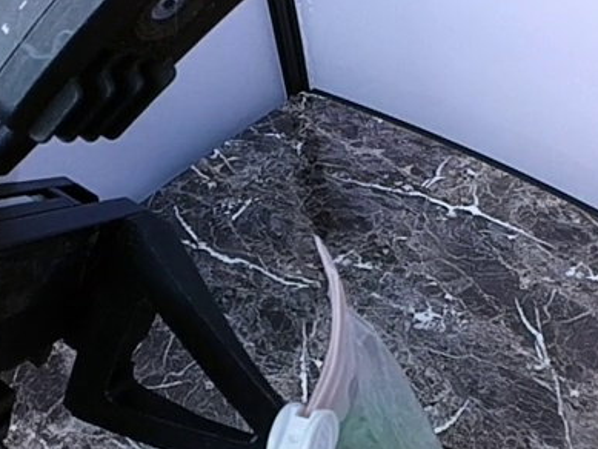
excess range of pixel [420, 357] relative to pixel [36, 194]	33.2 cm.
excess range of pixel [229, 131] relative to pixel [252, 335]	30.8 cm.
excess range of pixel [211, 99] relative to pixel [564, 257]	24.2 cm.
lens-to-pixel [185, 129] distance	74.8 cm.
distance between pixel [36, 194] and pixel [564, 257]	52.7 cm.
